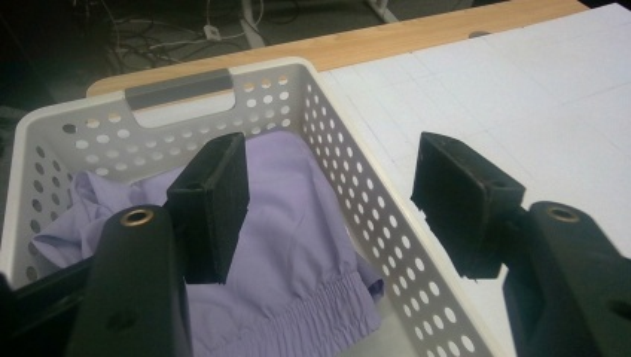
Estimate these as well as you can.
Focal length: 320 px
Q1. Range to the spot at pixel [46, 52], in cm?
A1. 121.5

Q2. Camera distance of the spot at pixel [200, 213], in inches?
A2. 3.0

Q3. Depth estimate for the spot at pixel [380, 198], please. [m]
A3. 0.208

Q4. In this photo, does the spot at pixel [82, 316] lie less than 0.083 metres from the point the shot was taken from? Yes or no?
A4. Yes.

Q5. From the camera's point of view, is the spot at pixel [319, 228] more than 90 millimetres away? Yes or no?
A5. Yes.

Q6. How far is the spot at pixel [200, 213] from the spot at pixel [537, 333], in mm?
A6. 74

